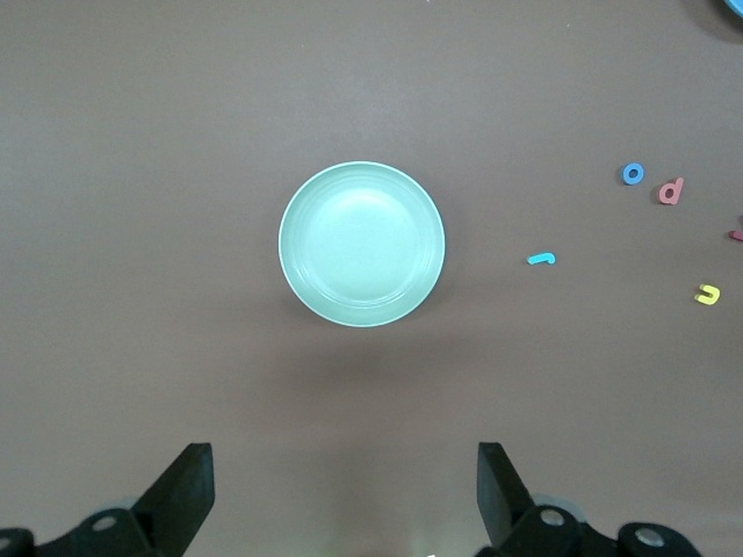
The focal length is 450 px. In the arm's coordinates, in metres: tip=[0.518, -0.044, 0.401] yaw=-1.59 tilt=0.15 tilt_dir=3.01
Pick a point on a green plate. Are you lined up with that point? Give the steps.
Green plate: pixel (362, 246)
Spot straight below the gripper: (371, 257)
Error right in the picture ≈ -0.010 m
Error up in the picture ≈ 0.014 m
Picture right, in the arm's axes = (cos(yaw), sin(yaw)) = (cos(-1.59), sin(-1.59)) = (-0.019, -1.000)
Picture up, in the arm's axes = (-sin(yaw), cos(yaw)) = (1.000, -0.019)
Move = error right * picture right + error up * picture up = -0.010 * (-0.019, -1.000) + 0.014 * (1.000, -0.019) = (0.014, 0.010) m
New position = tip + move = (0.518, -0.044) + (0.014, 0.010) = (0.532, -0.034) m
Length of the move = sqrt(0.014^2 + 0.010^2) = 0.017 m
Lined up (within 0.02 m)? 0.017 < 0.02, so yes
